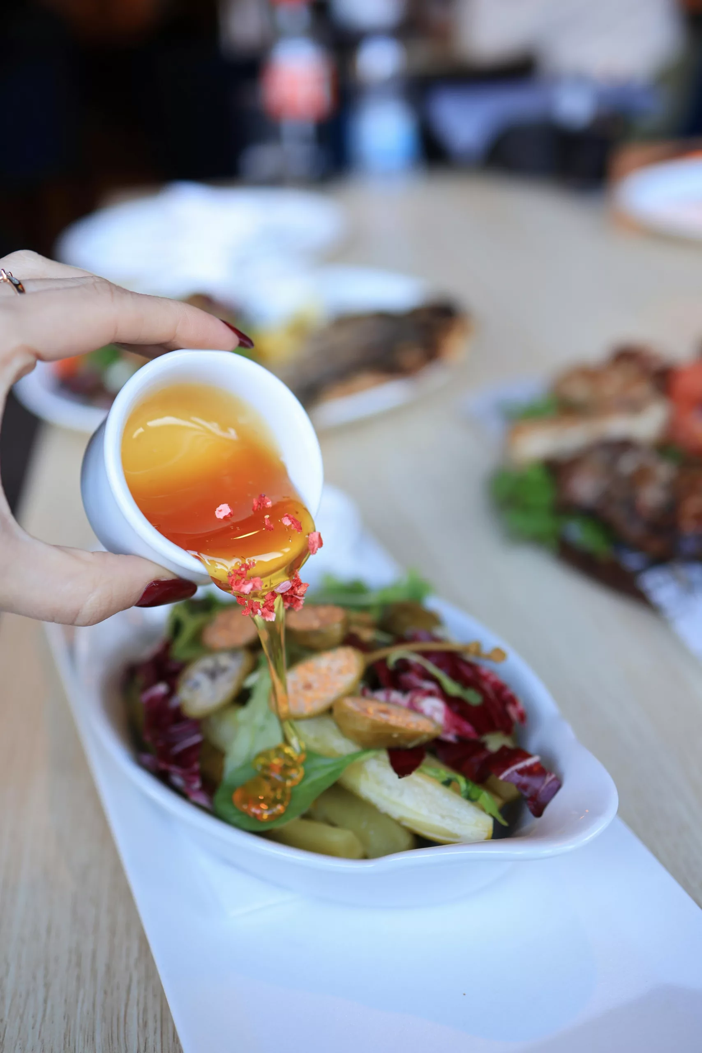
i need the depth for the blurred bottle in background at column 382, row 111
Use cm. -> 147.5
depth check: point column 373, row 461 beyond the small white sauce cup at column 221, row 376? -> Yes
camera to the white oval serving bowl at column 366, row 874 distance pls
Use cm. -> 37.6
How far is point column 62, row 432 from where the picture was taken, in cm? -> 76.6
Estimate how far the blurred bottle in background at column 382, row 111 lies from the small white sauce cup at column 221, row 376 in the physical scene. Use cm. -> 117.0
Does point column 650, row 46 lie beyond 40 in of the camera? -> Yes
